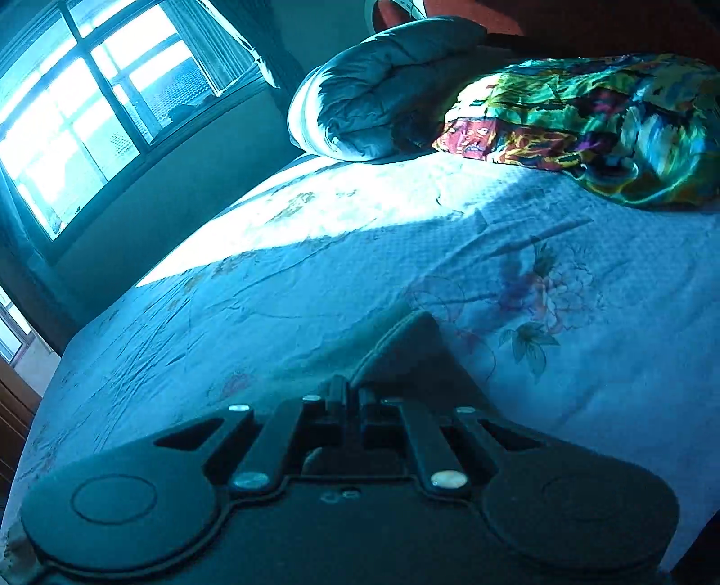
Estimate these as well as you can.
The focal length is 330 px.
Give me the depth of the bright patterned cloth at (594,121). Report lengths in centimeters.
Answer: About 28.4 cm from the camera.
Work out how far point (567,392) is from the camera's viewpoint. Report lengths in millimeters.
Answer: Maybe 168 mm.
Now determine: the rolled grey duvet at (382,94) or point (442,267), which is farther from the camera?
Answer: The rolled grey duvet at (382,94) is the more distant one.
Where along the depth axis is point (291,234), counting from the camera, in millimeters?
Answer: About 569 mm from the camera.
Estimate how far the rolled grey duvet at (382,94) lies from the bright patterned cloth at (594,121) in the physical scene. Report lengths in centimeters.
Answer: About 46.3 cm apart.
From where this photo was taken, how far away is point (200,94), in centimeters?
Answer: About 210.4 cm.
